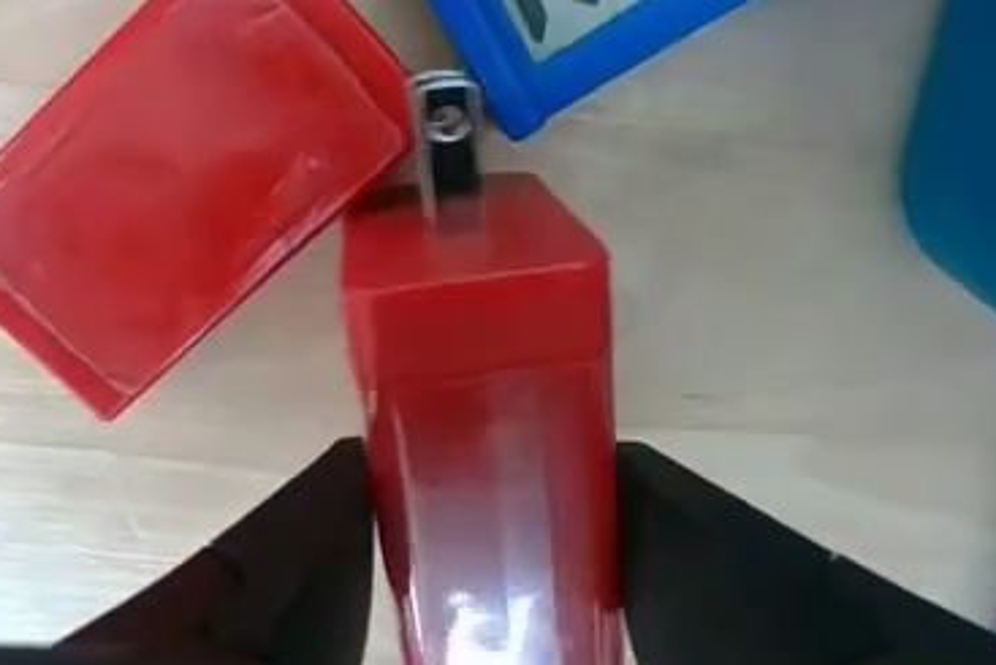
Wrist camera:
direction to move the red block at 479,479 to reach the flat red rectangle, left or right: left
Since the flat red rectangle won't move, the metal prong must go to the left in the image to meet it.
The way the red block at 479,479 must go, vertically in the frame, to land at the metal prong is up.
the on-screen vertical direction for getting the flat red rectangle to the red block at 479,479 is down
